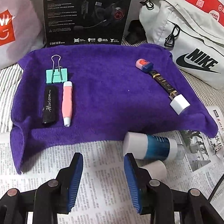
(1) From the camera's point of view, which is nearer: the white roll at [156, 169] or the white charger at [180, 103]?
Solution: the white roll
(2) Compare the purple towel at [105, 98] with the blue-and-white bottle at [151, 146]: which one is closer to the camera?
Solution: the blue-and-white bottle
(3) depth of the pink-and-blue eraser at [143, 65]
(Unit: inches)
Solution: 11.7 inches
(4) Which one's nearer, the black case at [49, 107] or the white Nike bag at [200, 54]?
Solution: the black case
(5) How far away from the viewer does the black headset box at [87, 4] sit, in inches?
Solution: 10.0 inches
